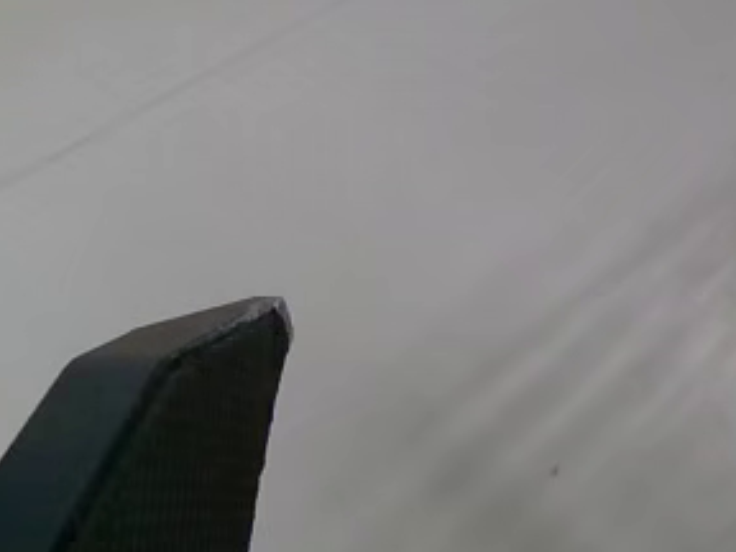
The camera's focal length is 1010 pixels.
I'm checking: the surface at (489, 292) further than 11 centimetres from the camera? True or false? true
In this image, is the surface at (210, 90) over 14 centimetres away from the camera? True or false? true
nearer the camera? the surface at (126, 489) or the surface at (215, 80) the surface at (126, 489)
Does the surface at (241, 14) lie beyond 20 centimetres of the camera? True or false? true
